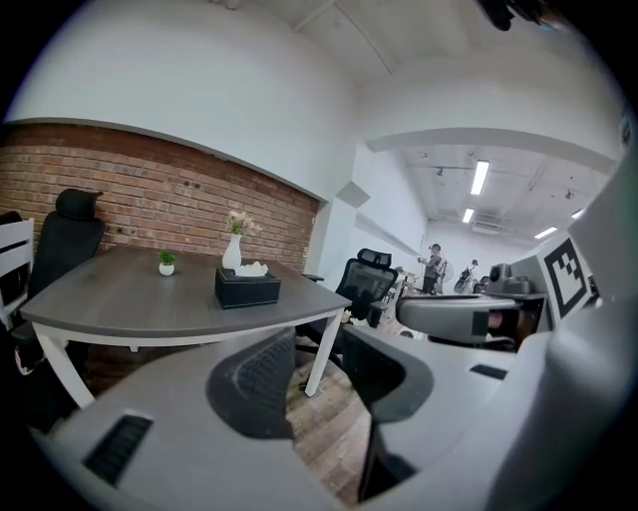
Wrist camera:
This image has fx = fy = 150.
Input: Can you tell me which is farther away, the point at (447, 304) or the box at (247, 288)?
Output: The box at (247, 288)
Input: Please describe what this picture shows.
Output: The picture is a wide-angle view of an office-like room with a table holding a few decorations, several black chairs, a partly brick wall, and people in the background, with grey gripper parts in the foreground.
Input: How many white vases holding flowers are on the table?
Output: One white vase.
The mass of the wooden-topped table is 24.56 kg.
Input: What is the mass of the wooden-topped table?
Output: The mass of the wooden-topped table is 24.56 kg.
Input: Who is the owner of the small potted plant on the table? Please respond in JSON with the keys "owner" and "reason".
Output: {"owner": null, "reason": "The owner of the plant cannot be determined from the photo."}
